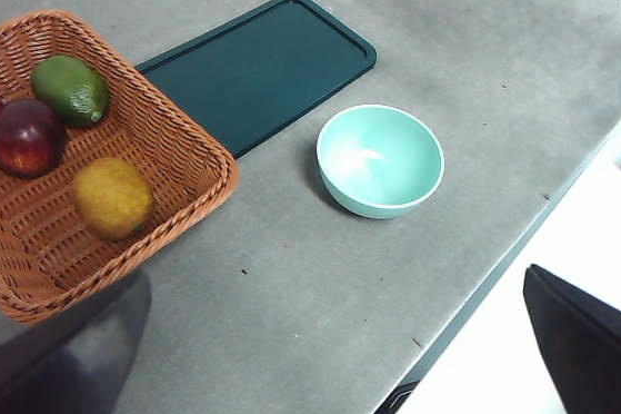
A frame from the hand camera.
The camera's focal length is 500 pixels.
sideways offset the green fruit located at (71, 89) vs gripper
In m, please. 0.240 m to the left or so.
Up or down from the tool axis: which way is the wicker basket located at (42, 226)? To aim directly at the wicker basket located at (42, 226), the end effector must shift, in its own frame, down.
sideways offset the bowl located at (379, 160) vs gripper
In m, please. 0.040 m to the right or so.
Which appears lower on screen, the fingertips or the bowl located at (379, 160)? In the image, the fingertips appear lower than the bowl located at (379, 160).
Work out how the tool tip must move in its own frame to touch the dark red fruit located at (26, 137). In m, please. Move 0.259 m to the left, 0.058 m down and 0.292 m forward.
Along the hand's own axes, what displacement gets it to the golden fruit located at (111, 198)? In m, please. In the gripper frame, the offset from the fingertips to the golden fruit located at (111, 198) is 0.181 m to the left, 0.098 m down and 0.260 m forward.
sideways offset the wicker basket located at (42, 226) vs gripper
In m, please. 0.250 m to the left or so.
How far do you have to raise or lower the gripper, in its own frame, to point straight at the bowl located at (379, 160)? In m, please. The TCP, moving up or down in the end effector's frame to center on the bowl located at (379, 160), needs to go 0.113 m down.
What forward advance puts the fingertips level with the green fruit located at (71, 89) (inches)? The green fruit located at (71, 89): 13.4 in.
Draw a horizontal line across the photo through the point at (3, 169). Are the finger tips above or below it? The finger tips appear below the point at (3, 169) in the photo.
